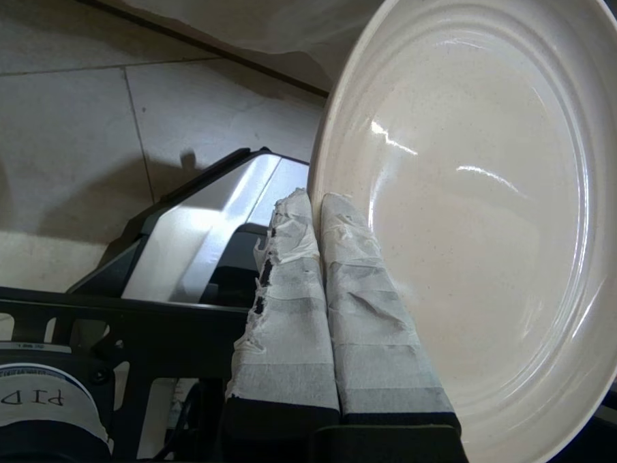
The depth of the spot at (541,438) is 19cm.
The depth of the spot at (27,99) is 61cm.
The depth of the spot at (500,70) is 20cm.
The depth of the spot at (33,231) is 63cm.
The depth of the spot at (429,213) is 19cm.
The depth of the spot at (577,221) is 22cm.
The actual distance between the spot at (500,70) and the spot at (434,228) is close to 7cm.
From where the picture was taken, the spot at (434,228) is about 19cm away.
